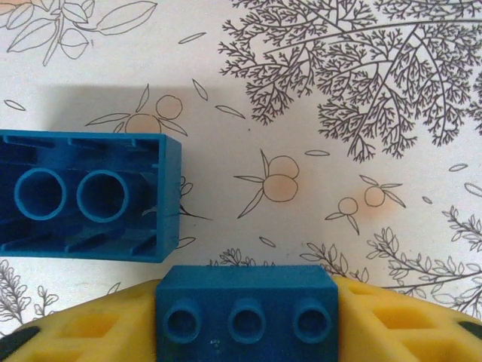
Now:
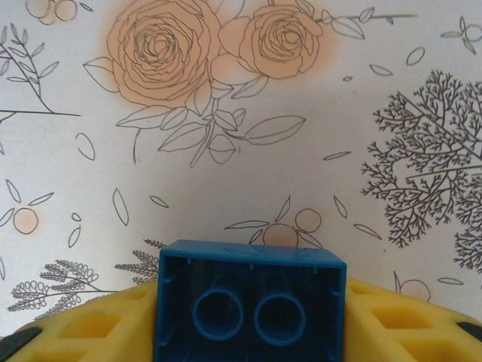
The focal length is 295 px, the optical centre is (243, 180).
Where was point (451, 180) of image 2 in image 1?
[309, 51]
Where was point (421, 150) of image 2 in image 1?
[277, 23]
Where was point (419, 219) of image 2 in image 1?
[280, 93]
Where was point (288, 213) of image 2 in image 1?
[147, 101]
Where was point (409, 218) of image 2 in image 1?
[271, 94]
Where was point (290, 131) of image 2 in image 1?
[142, 18]
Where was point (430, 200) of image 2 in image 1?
[290, 74]
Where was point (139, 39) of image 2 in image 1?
out of view
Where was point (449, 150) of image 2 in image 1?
[305, 21]
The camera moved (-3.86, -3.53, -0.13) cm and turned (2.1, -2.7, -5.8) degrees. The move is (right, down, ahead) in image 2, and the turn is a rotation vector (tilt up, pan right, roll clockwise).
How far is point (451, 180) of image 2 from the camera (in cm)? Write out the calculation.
Match in image 1: (309, 51)
Lens distortion: small
Without the rotation = (309, 51) rotated by (-2.1, 2.7, 5.8) degrees = (335, 70)
Disparity in x = 335 - 451 = -116 px
Pixels from centre = 335 - 243 = 92 px
Depth = (focal length * move right - pixels from centre * move ahead) / disparity = (295 * (-3.86) - 92 * (-0.13)) / (-116) = (-1138.7 - (-11.96)) / (-116) = -1126.74 / (-116) = 9.7 cm
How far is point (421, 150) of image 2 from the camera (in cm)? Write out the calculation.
Match in image 1: (277, 23)
Lens distortion: small
Without the rotation = (277, 23) rotated by (-2.1, 2.7, 5.8) degrees = (305, 40)
Disparity in x = 305 - 421 = -116 px
Pixels from centre = 305 - 243 = 62 px
Depth = (focal length * move right - pixels from centre * move ahead) / disparity = (295 * (-3.86) - 62 * (-0.13)) / (-116) = (-1138.7 - (-8.06)) / (-116) = -1130.64 / (-116) = 9.7 cm
